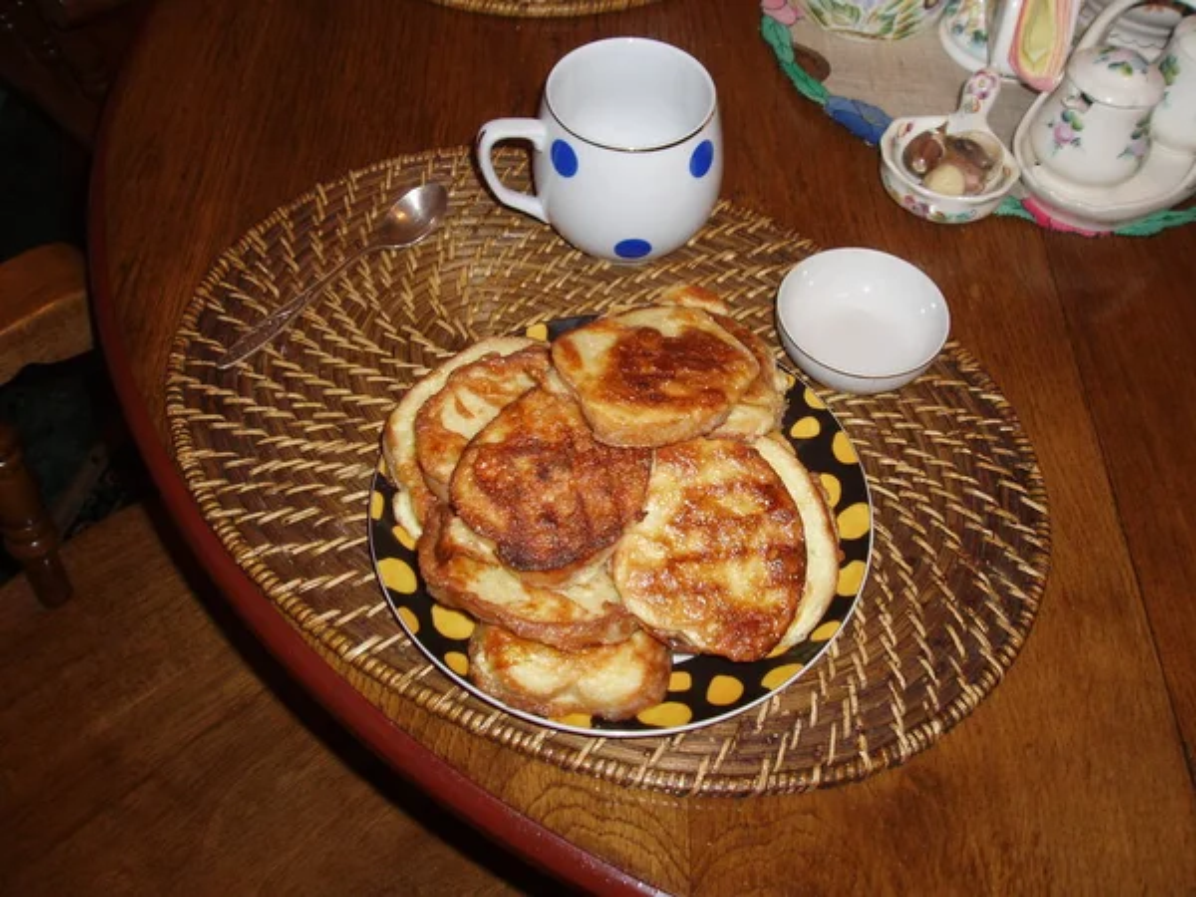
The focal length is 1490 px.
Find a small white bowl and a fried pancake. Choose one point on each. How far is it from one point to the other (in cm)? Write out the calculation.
Small white bowl: at (862, 319), depth ≈ 67.5 cm
Fried pancake: at (714, 551), depth ≈ 55.7 cm
Offset in the image plane ≈ 12.3 cm
Depth offset = 67.5 - 55.7 = 11.8 cm
Total distance = √(offset in the image plane² + depth offset²) = √(12.3² + 11.8²) = 17.0 cm
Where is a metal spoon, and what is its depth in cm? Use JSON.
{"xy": [383, 236], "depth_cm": 68.8}
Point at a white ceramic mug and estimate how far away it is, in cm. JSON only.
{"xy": [618, 150], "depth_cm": 61.6}
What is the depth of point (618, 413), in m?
0.560
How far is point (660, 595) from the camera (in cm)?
54.6
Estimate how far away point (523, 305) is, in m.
0.683
